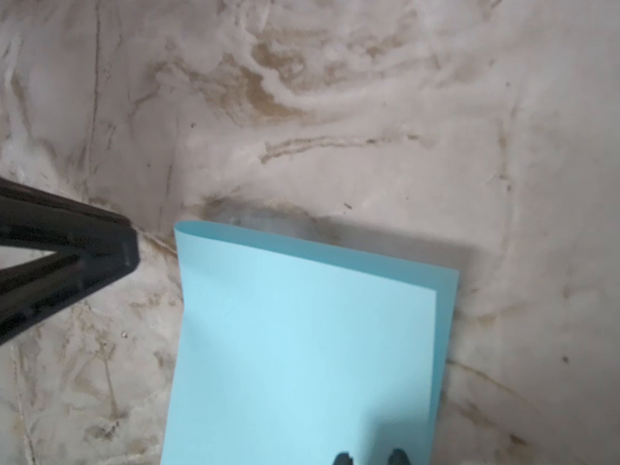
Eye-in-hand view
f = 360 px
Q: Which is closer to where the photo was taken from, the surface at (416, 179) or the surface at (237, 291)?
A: the surface at (416, 179)
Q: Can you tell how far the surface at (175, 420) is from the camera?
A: 142 mm
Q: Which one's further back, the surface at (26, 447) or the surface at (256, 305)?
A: the surface at (26, 447)
